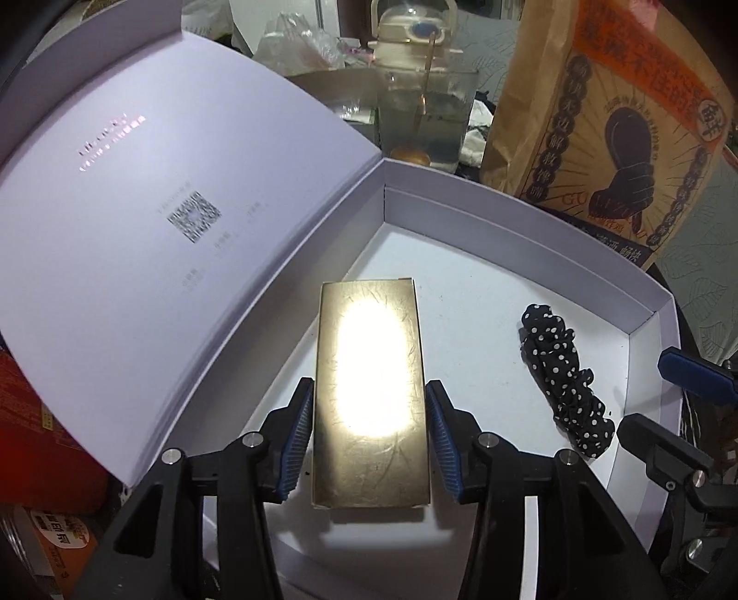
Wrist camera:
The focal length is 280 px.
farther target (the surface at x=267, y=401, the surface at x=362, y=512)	surface at x=267, y=401
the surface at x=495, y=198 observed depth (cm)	14.4
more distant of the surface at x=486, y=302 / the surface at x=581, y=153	surface at x=486, y=302
